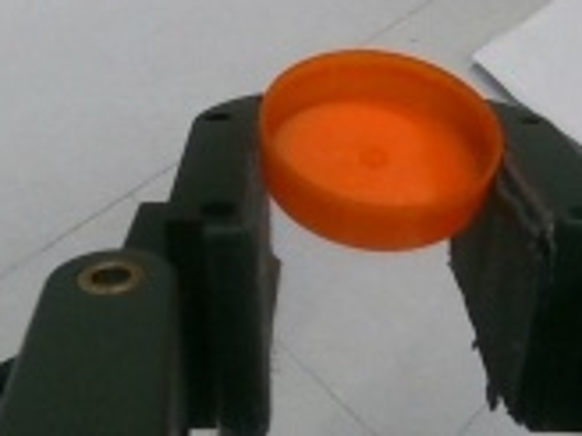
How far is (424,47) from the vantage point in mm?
222

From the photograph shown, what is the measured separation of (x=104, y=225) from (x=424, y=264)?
0.246 feet

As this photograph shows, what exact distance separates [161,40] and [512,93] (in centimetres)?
9.9

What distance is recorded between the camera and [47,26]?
0.719 ft

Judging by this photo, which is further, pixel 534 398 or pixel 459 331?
pixel 459 331

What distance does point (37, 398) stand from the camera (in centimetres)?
6.0

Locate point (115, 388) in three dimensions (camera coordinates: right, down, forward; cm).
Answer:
(-1.4, 1.4, 6.1)

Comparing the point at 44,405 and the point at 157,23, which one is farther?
the point at 157,23

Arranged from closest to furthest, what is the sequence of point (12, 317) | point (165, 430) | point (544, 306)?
point (165, 430)
point (544, 306)
point (12, 317)

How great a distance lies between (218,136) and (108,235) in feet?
0.288

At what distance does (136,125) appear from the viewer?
0.653ft

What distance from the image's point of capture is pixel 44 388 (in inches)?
2.42

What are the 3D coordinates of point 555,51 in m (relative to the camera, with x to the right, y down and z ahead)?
(0.077, -0.048, 0.222)

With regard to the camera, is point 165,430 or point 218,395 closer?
point 165,430

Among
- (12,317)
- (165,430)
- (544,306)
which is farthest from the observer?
(12,317)

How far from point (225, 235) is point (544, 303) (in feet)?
0.112

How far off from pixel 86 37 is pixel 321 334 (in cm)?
11.1

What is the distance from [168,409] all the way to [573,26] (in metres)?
0.207

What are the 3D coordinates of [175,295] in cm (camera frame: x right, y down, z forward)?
(-1.1, 0.8, 7.5)

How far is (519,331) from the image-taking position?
0.279ft

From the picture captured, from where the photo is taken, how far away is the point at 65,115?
0.200 meters

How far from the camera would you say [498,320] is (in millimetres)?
93

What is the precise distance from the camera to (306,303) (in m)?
0.172
